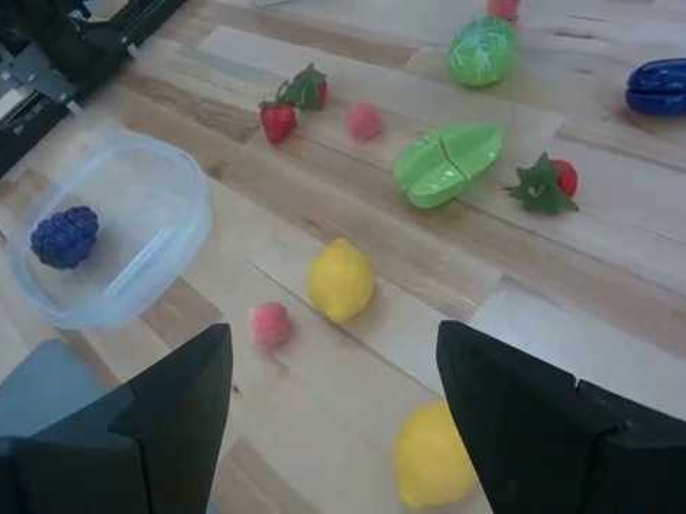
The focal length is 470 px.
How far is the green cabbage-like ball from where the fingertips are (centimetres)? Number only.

31.7

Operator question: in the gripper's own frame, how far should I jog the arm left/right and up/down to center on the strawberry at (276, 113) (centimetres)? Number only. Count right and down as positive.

-2.5, -3.2

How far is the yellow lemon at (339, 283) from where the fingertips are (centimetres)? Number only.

17.9

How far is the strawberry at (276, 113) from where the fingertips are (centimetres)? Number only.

33.2

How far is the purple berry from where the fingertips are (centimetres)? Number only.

35.7

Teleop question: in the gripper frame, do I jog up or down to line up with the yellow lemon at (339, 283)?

down

